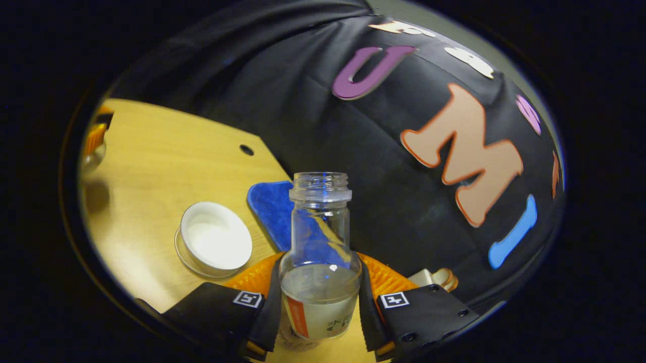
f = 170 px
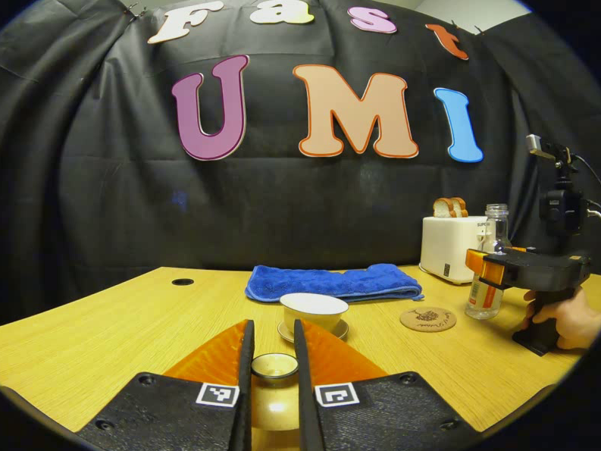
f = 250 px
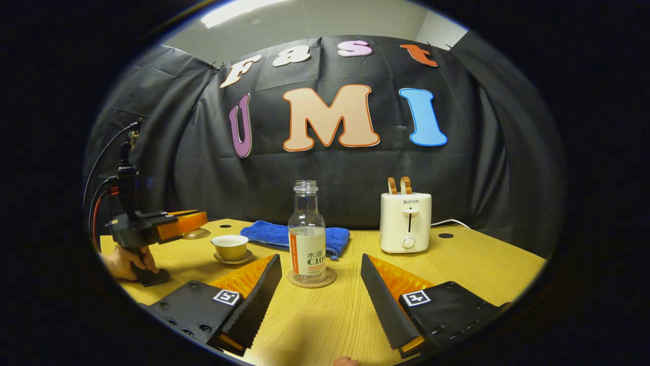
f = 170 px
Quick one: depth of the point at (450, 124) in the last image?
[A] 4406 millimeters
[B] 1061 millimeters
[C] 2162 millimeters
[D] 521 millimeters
[D]
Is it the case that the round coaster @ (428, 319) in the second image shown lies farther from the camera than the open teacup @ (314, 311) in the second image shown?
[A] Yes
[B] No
[A]
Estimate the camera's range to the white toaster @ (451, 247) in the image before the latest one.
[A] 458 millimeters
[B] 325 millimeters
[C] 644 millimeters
[A]
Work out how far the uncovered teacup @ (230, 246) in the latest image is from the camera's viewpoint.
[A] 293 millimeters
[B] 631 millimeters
[A]
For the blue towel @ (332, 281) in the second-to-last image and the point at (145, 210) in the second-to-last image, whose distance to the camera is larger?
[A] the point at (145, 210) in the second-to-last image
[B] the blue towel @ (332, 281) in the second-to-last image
[A]
